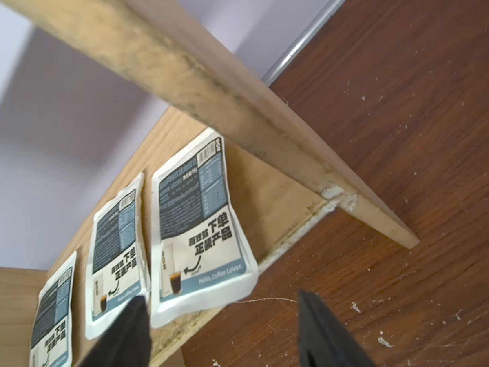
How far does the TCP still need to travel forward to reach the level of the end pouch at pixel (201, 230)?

3.5 inches.

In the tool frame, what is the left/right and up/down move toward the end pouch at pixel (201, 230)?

Left 0.2 inches and down 1.7 inches.

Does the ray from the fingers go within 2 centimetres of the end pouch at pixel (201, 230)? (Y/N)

N.

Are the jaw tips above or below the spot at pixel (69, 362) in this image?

Above.

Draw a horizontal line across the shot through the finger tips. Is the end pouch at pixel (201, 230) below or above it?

Above.

